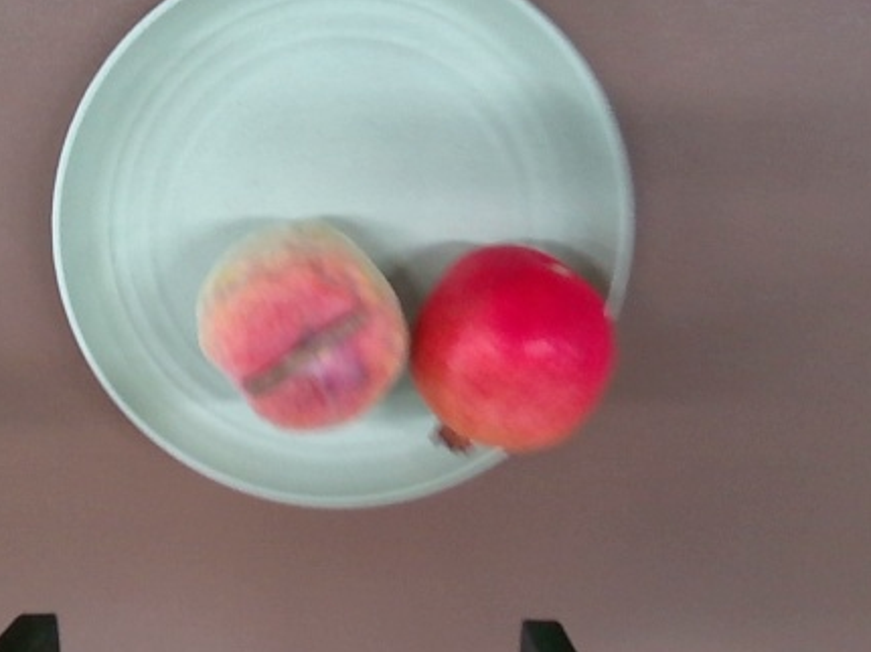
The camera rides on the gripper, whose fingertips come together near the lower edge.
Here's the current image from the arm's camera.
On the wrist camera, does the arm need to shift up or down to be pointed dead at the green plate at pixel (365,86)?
up
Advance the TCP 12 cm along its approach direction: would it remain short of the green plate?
yes
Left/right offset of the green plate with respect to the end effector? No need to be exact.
right 2 cm
